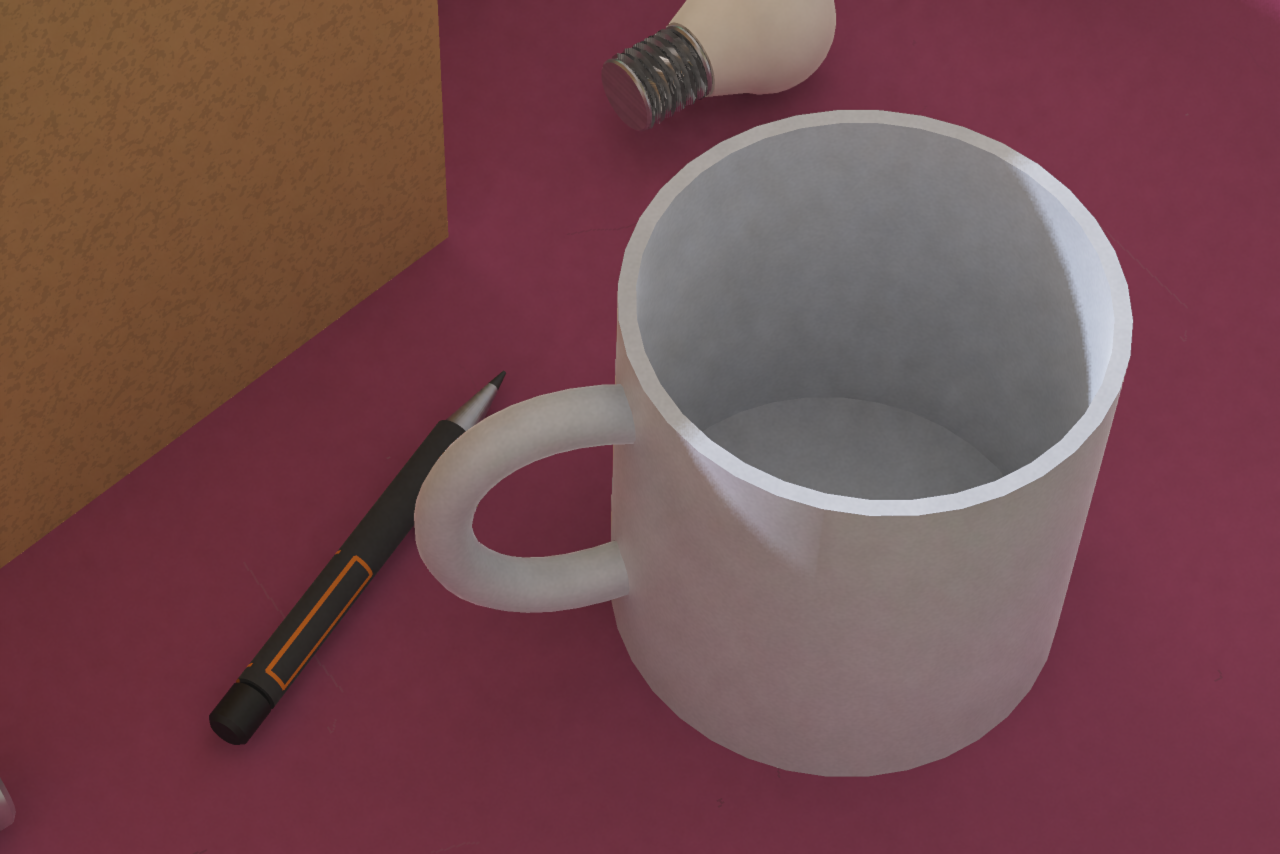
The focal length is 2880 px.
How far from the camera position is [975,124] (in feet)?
2.00

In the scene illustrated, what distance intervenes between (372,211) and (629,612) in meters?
0.10

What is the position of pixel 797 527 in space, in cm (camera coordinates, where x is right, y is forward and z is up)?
(2.5, 45.5, -1.6)

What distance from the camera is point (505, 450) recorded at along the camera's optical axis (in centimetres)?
47.1

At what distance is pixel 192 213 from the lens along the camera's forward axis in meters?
0.51

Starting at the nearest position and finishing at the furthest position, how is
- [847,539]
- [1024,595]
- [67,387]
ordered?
1. [847,539]
2. [1024,595]
3. [67,387]

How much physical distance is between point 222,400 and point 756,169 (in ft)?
0.41

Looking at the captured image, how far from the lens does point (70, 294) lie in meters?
0.50

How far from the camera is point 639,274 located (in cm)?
47.8

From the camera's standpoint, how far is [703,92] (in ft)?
1.95

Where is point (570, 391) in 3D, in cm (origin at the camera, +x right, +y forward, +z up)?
(-1.1, 47.4, 0.6)

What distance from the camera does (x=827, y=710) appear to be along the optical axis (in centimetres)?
49.8

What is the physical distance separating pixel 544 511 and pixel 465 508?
0.232ft

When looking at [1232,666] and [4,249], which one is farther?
[1232,666]

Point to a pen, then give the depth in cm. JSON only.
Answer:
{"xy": [339, 582], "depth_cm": 52.8}

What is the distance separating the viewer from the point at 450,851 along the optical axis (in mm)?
506

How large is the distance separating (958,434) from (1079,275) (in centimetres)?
7.2

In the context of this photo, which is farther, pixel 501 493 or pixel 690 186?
pixel 501 493
